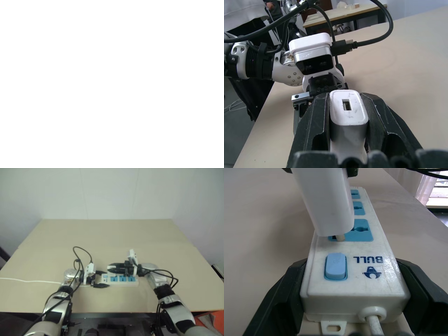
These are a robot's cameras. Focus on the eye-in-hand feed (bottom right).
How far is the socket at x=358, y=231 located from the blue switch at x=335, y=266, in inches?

2.1 in or so.

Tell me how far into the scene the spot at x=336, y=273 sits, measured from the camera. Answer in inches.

Roughly 3.0 in from the viewpoint.

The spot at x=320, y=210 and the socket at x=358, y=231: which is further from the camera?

Looks like the socket at x=358, y=231.

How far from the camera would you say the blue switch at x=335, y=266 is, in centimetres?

The blue switch at x=335, y=266 sits about 7.9 cm away.

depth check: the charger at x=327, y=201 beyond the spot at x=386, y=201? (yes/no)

No

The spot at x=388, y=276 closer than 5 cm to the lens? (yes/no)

No

